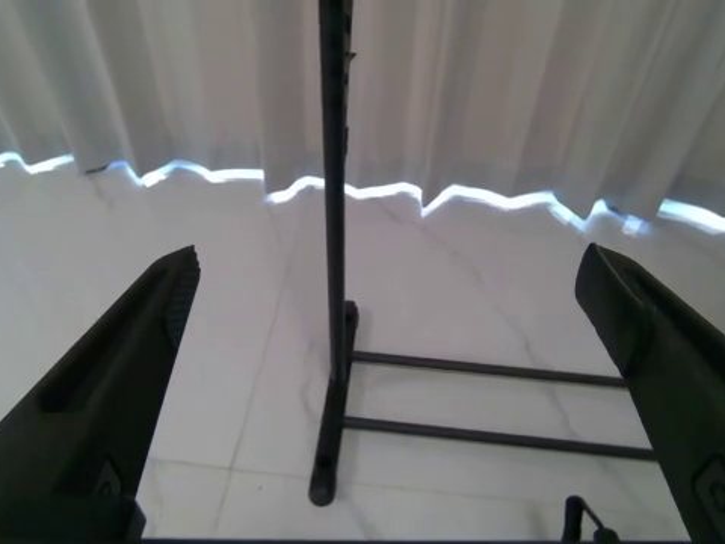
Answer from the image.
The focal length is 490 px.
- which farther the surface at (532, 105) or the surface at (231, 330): The surface at (532, 105)
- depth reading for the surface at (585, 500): 79 centimeters
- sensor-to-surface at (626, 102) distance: 115 centimeters
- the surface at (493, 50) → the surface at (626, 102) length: 33 centimeters
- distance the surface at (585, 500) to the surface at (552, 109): 89 centimeters
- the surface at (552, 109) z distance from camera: 122 centimeters
